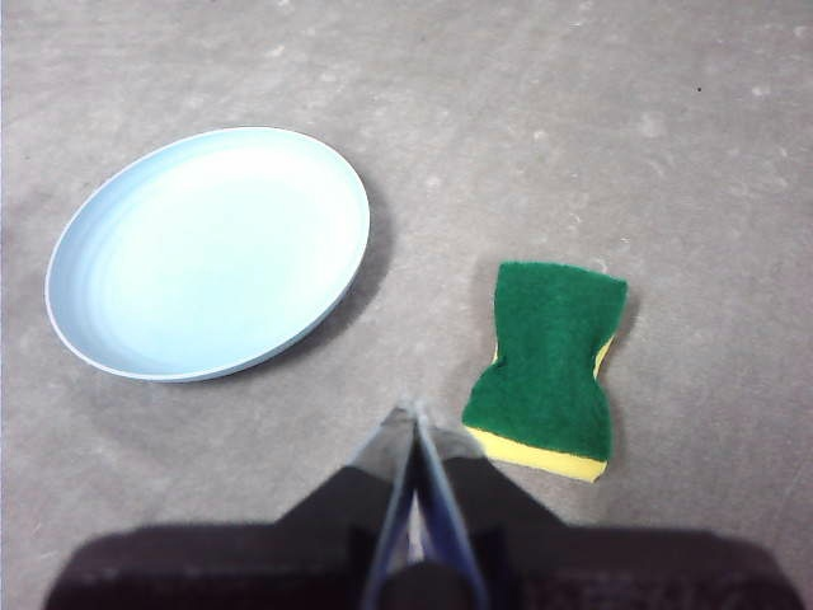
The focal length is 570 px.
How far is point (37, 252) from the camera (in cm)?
39.8
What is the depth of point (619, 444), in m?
0.282
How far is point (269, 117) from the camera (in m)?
0.455
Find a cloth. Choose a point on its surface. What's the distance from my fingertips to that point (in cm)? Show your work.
Where the fingertips would meet: pixel (416, 413), depth ~ 13.4 cm
Cloth: pixel (550, 367), depth ~ 27.0 cm
Ahead = object depth - fingertip depth = 27.0 - 13.4 = 13.6 cm
Right of the fingertips ~ 6.3 cm
Down from the fingertips ~ 0.5 cm
Total distance = sqrt(ahead**2 + right**2 + down**2) = sqrt(13.6**2 + 6.3**2 + 0.5**2) = 15.0 cm
